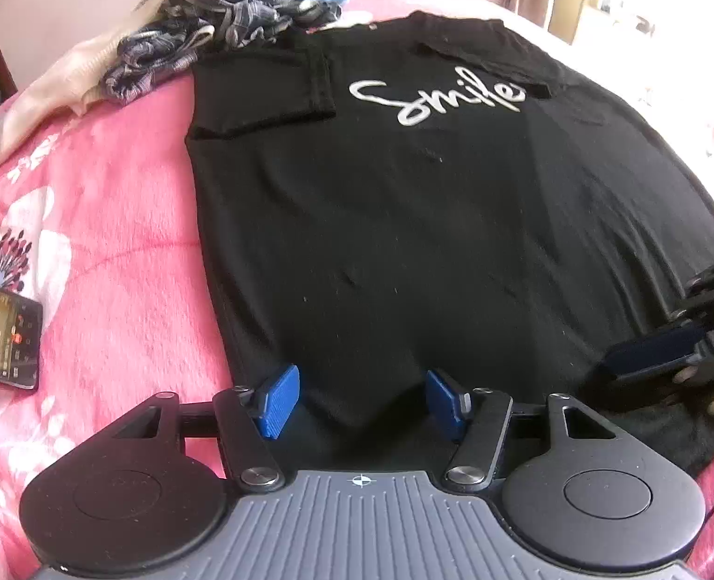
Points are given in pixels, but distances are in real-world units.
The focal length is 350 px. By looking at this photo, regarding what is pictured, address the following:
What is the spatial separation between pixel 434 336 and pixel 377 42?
14.25 inches

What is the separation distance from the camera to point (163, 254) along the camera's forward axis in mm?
187

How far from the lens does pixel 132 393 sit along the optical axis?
0.146 meters

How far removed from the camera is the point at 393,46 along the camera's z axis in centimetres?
33.3

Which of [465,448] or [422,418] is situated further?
[422,418]

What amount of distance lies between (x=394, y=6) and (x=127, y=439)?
25.23 inches

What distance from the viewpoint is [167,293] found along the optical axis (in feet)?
0.573

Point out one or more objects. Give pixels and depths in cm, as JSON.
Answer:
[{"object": "pink bed cover", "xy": [120, 247], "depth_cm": 19.0}]

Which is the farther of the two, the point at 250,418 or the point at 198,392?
the point at 198,392

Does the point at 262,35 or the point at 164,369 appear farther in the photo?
the point at 262,35

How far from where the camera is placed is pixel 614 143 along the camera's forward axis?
0.250m

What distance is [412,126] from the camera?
242 millimetres

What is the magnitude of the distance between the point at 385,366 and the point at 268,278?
7.4cm

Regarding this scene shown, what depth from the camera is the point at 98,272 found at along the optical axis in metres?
0.182

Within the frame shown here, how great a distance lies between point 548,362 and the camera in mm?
154

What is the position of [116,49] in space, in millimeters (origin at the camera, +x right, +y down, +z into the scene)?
(-289, -285, 267)

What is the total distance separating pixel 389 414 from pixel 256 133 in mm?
215

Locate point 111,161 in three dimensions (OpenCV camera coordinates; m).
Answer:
(-0.217, -0.112, 0.237)
